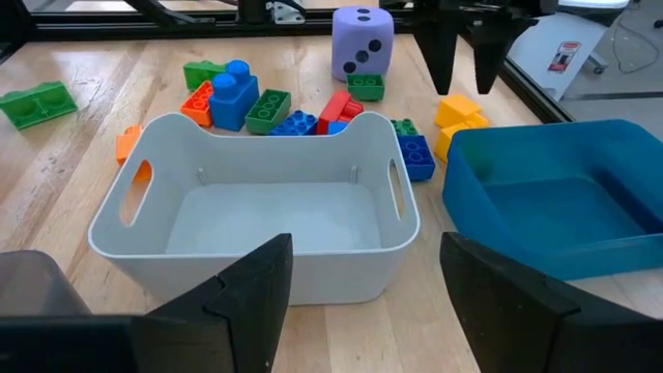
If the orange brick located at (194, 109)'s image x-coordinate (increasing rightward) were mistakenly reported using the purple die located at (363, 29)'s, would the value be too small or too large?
Too large.
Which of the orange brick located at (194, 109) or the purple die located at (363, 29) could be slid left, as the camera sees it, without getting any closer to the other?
The orange brick.
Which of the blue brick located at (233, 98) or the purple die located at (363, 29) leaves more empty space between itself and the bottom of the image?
The purple die.
